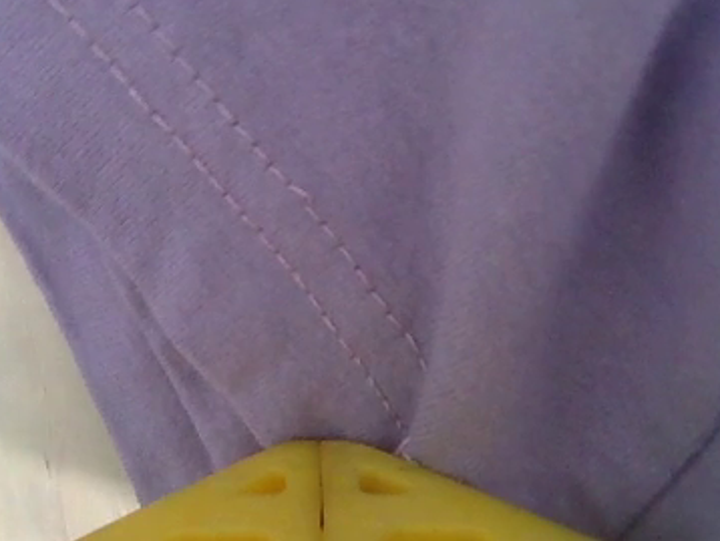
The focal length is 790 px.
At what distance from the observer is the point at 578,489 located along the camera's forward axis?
0.09 m

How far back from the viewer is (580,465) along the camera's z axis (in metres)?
0.09

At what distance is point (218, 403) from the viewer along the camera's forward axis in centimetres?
9.4

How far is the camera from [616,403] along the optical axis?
0.293 feet

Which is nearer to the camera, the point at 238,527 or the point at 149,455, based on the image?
the point at 238,527

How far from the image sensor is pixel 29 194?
9.0 cm

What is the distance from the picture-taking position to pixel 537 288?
8.4cm

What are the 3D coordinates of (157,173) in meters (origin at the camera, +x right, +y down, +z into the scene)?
(-0.022, -0.011, 0.086)

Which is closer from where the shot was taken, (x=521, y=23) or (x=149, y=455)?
(x=521, y=23)

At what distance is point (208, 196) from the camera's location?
86mm

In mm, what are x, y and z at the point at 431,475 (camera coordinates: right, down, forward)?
(7, 21, 84)

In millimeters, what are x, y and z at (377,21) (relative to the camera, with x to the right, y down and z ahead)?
(2, -26, 81)

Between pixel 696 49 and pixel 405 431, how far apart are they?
0.167 feet

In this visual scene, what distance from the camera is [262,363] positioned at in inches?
3.54

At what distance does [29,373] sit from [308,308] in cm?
3.9

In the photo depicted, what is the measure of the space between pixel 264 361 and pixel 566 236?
35 millimetres

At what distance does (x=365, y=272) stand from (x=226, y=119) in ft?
0.07

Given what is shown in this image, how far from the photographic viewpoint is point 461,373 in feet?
0.29

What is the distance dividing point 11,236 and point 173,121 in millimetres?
26

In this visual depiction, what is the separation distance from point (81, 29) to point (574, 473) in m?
0.07
